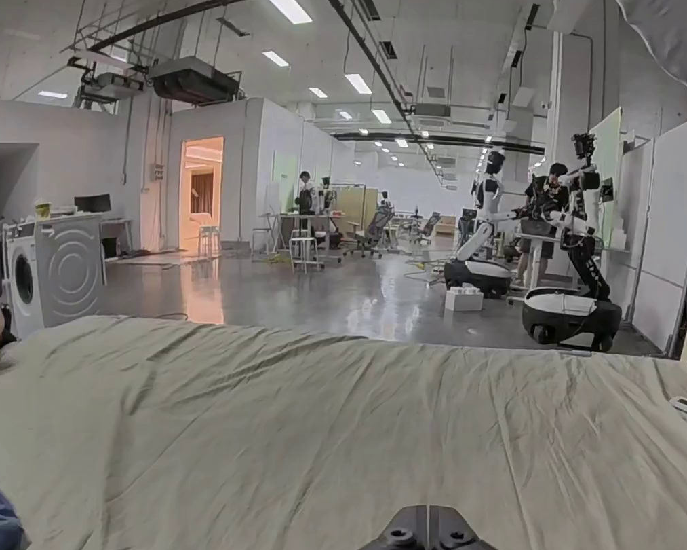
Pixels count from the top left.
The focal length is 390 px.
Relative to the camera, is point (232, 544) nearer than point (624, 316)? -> yes
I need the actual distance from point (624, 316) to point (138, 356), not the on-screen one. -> 3.67 metres
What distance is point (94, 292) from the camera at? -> 2.52 metres
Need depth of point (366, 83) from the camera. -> 7.27 metres
